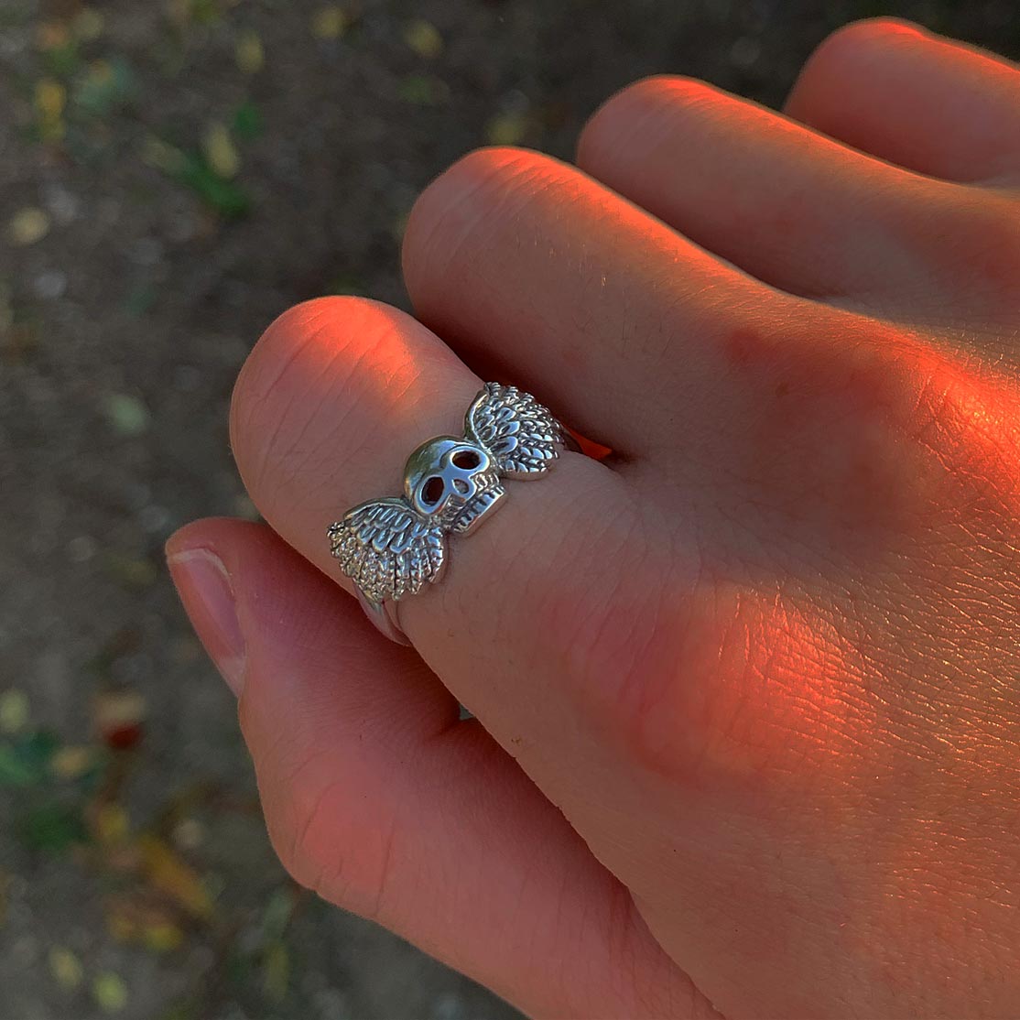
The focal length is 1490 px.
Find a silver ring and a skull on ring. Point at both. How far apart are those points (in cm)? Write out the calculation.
Silver ring: pixel (443, 499), depth ≈ 11.5 cm
Skull on ring: pixel (452, 482), depth ≈ 11.5 cm
Offset in the image plane ≈ 0.1 cm
Depth offset = 11.5 − 11.5 = 0.0 cm
Distance = √(offset in the image plane² + depth offset²) = √(0.1² + 0.0²) = 0.1 cm
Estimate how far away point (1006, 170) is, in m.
0.136
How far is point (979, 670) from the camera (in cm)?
11.4
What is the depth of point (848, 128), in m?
0.146
